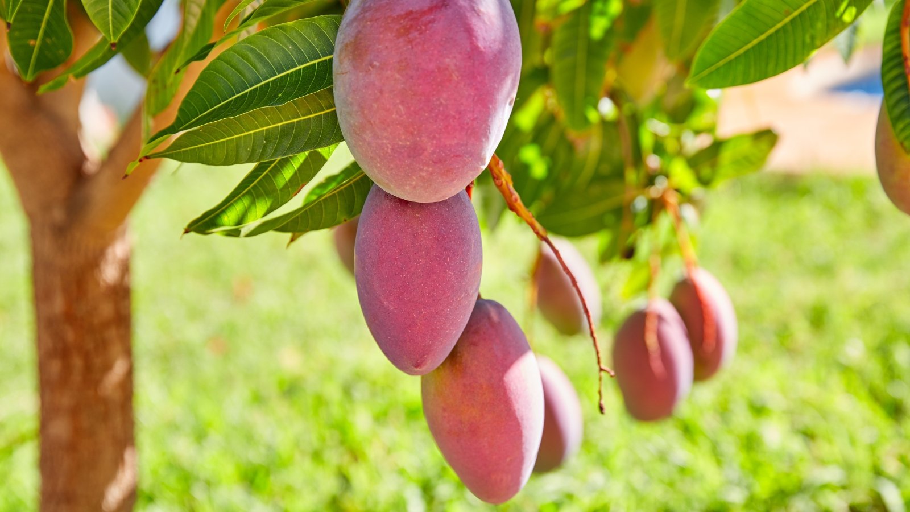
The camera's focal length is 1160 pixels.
1. Determine the distance from the green leaf seen at (261, 134) to the twig seen at (541, 235). No need to be exact.
Best guess: 174mm.
2. Distance of the green leaf seen at (261, 134) from the lens? No need to be exact.
It's 618mm away.
3. Report the depth value at the red-blushed mango seen at (487, 405). No need to be exact.
It's 727mm away.
4. Distance of the twig seen at (541, 235) from the lens? No need to be exact.
Around 678mm.
5. Pixel (240, 132) is how far from the camera? No need to be exact.
The camera is 615mm from pixel (240, 132).
